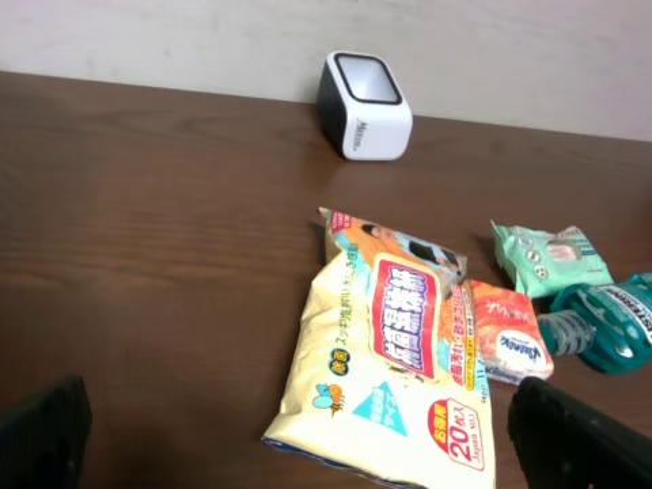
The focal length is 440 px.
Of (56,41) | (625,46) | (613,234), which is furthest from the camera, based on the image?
(625,46)

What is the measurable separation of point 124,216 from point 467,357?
276mm

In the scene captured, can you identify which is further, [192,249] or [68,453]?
[192,249]

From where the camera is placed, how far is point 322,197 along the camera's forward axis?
17.31 inches

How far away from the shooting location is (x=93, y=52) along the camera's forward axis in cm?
49.5

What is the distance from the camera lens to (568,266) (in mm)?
390

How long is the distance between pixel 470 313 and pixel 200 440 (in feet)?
0.646

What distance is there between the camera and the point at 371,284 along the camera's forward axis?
301 mm

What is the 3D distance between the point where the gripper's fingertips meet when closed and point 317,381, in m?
0.149

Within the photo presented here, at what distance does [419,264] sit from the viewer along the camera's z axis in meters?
0.328

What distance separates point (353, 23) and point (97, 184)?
378mm

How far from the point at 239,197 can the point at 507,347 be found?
25.2cm

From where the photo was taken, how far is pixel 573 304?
0.354 meters

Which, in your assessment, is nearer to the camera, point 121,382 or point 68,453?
point 68,453

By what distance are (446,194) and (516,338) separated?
9.07 inches

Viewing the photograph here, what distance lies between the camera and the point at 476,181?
552 millimetres

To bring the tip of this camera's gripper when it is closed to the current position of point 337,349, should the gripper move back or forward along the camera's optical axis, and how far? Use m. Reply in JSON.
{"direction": "forward", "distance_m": 0.161}

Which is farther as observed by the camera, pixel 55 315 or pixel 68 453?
pixel 55 315

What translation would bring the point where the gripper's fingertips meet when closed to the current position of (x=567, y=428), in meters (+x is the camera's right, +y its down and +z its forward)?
(0.050, -0.002, -0.015)

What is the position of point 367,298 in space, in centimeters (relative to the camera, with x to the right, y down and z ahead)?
(2.7, 3.5, 29.2)

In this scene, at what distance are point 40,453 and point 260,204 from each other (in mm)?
339

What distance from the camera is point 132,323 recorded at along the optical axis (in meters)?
0.272

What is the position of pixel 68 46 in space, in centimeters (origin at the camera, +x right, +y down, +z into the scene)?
(-29.6, -22.7, 48.4)

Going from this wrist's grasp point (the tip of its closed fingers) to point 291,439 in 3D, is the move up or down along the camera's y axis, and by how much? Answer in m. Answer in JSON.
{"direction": "down", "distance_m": 0.062}

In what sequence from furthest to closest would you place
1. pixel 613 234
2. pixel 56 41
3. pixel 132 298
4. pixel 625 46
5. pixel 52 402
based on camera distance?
1. pixel 625 46
2. pixel 613 234
3. pixel 56 41
4. pixel 132 298
5. pixel 52 402

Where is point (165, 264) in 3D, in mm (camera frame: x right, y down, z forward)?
(-119, 15, 318)

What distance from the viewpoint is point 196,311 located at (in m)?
0.293
